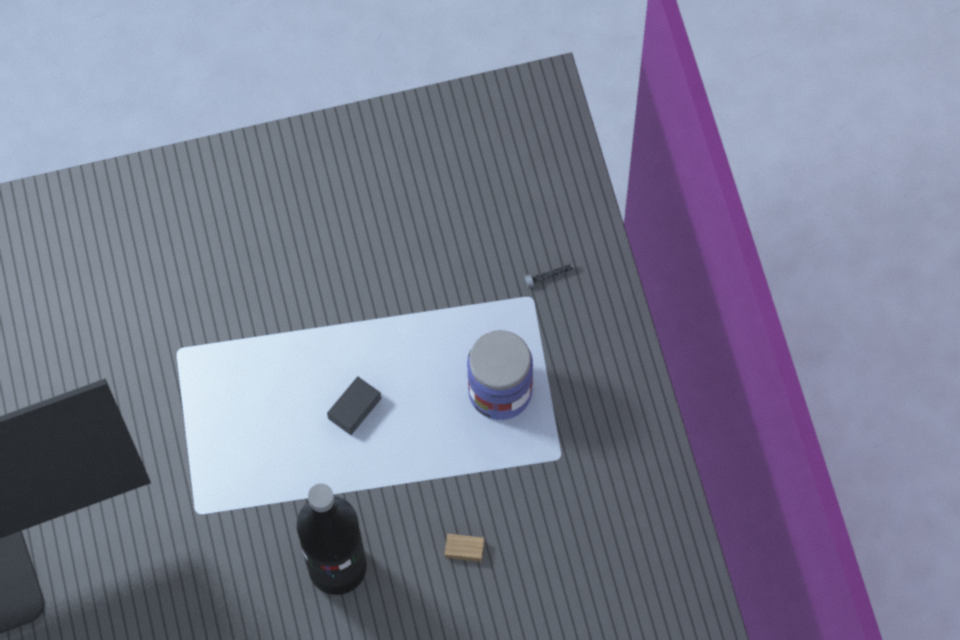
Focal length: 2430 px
Query: What's the depth of pixel 27,224 in this frame? Roughly is fine.
Result: Approximately 3.3m
Query: Is pixel 68,385 in excess of 1.8m from the lens? Yes or no?
Result: Yes
Query: the depth at the block at 464,547? Roughly is fine.
Result: Approximately 3.1m
Query: Give me the depth of the box at 354,405. Roughly is fine.
Result: Approximately 3.2m
Query: What is the distance between the camera and the jar at 500,375? Roughly is fine.
Result: Approximately 3.1m
Query: Does the bottle at 331,541 lie beyond 2m of the camera? Yes or no?
Result: Yes
